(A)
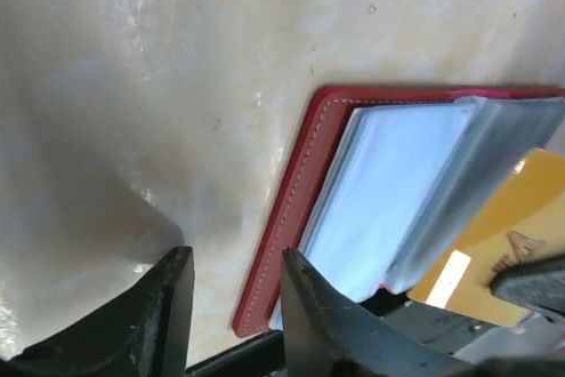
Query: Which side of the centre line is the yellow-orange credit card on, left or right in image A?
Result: Right
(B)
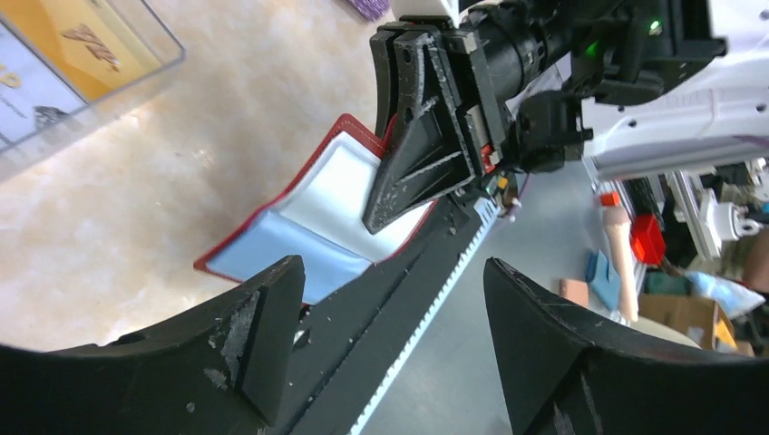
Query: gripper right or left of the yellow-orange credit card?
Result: Right
